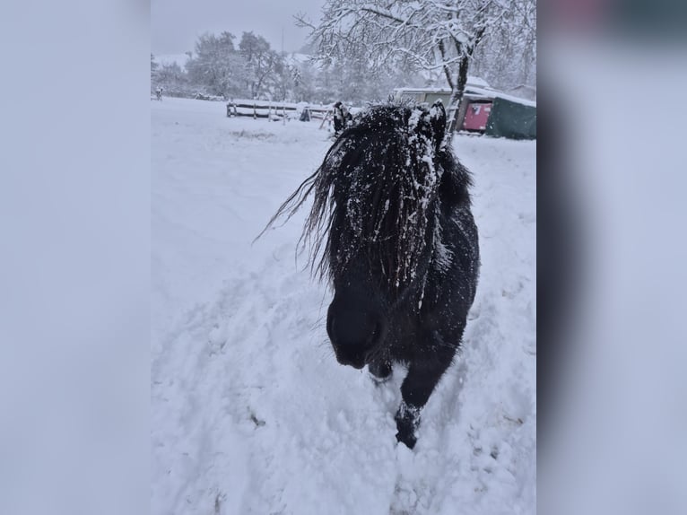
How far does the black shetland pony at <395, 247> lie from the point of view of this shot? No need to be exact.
1175 mm
